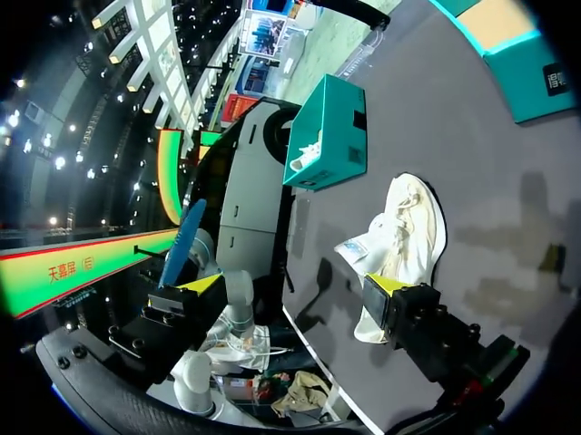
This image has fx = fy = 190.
The actual distance between pixel x=360, y=82 and pixel x=129, y=229 is close to 728.9 cm.
Between pixel x=419, y=236 and pixel x=341, y=351, the lens is nearest to pixel x=419, y=236.
Along the optical axis, pixel x=129, y=229 is offset behind pixel x=329, y=348 by 425.3 cm.
From the viewpoint of this photo, pixel x=360, y=82 is 53.3 cm away.
Of pixel x=396, y=114 and pixel x=197, y=294, the lower depth value goes to pixel x=197, y=294.
The Euclidean distance from pixel x=341, y=351 to pixel x=419, y=236 measures 40.5 cm.
